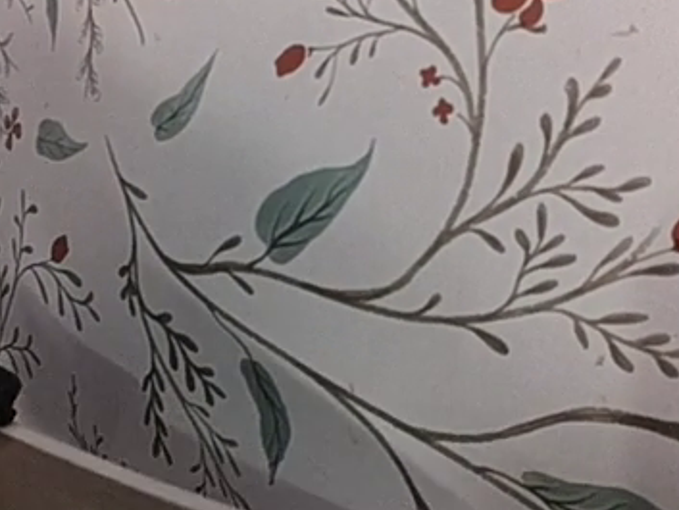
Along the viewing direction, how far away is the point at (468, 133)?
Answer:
10.5 cm
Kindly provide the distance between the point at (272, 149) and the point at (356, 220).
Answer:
2.5 cm
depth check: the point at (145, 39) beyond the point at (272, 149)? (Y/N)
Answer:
Y
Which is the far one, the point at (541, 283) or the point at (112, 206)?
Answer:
The point at (112, 206)
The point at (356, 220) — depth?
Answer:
11.9 cm
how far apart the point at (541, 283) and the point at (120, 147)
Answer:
11.4 cm
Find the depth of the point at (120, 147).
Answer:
16.3 cm
